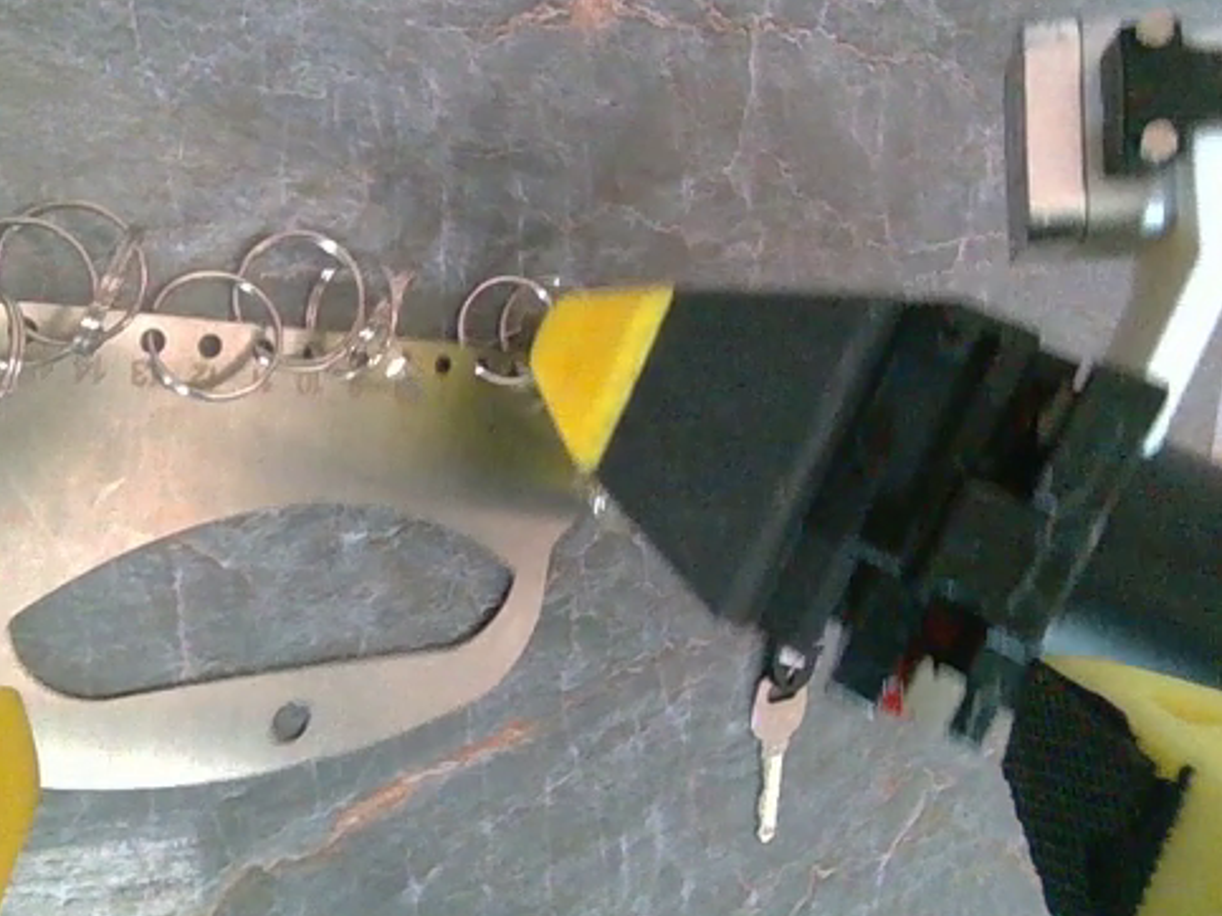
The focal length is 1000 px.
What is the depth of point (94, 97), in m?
0.158
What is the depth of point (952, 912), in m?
0.391
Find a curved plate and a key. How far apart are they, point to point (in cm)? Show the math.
Curved plate: pixel (99, 466), depth ≈ 16.3 cm
Key: pixel (780, 714), depth ≈ 29.6 cm
Difference across the image ≈ 17.4 cm
Depth difference = 29.6 − 16.3 = 13.3 cm
Total distance = √(difference across the image² + depth difference²) = √(17.4² + 13.3²) = 21.9 cm
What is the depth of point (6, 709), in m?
0.091
